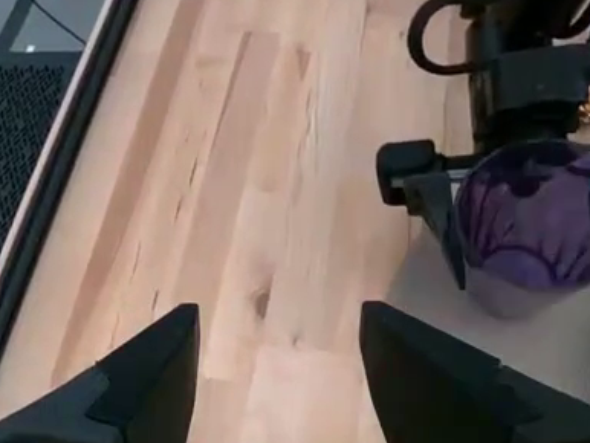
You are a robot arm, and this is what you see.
Would a 14cm advance of the TCP along its approach vector fall short of the cup located at (547, 199)?
yes
The cup located at (547, 199), relative to the gripper: left side or right side? Reply in plain English.
Right for the cup located at (547, 199).
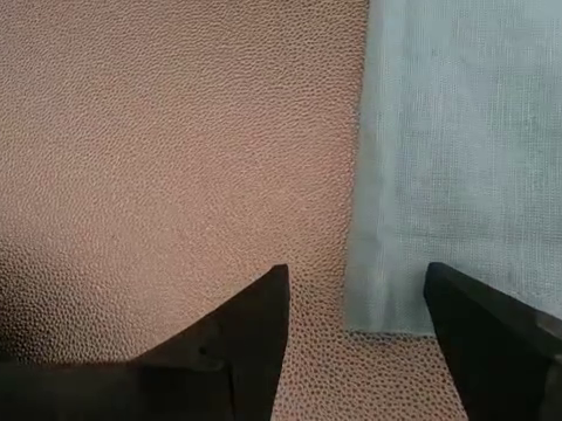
Would a 4cm advance of the TCP along its approach vector fall short of the cloth located at (526, 158)?
no
The cloth located at (526, 158), relative to the gripper: left side or right side? Reply in plain English.
Right for the cloth located at (526, 158).
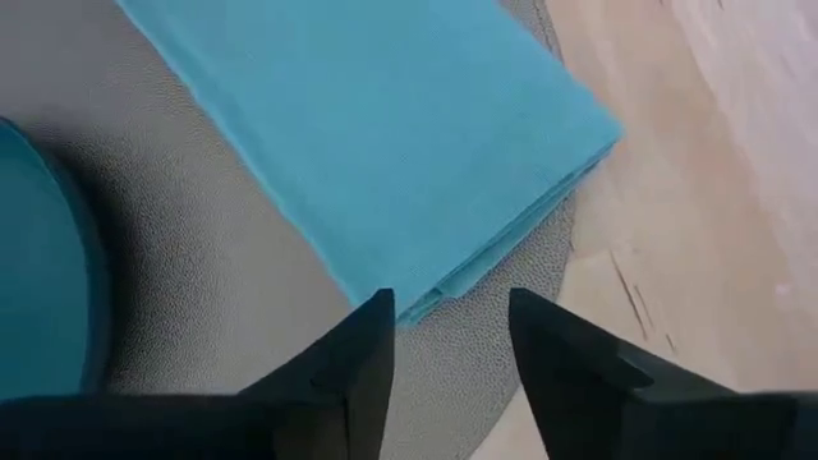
Would a 10cm advance of the TCP along its approach vector fall short of the light-blue napkin located at (416, 132)?
no
